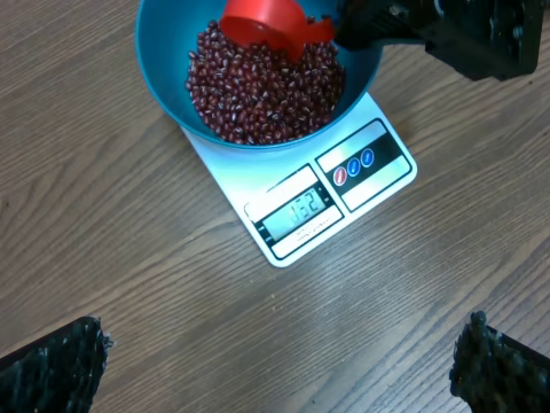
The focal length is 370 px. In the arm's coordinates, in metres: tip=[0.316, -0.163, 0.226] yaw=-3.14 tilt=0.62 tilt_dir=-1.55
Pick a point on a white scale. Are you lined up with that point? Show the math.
White scale: at (377, 172)
Where the gripper would land if lowered vertically: (287, 290)
Gap right in the picture ~ 0.075 m
Gap up in the picture ~ 0.101 m
Picture right, in the arm's axes = (cos(yaw), sin(yaw)) = (cos(-3.14), sin(-3.14)) = (-1.000, -0.002)
Picture up, in the arm's axes = (-sin(yaw), cos(yaw)) = (0.002, -1.000)
Move = gap right * picture right + gap up * picture up = 0.075 * (-1.000, -0.002) + 0.101 * (0.002, -1.000) = (-0.075, -0.101) m
Goal = tip + move = (0.316, -0.163) + (-0.075, -0.101) = (0.241, -0.264) m
Distance to move = sqrt((-0.075)**2 + (-0.101)**2) = 0.126 m
Lined up (within 0.02 m)? 0.126 >= 0.02, so no
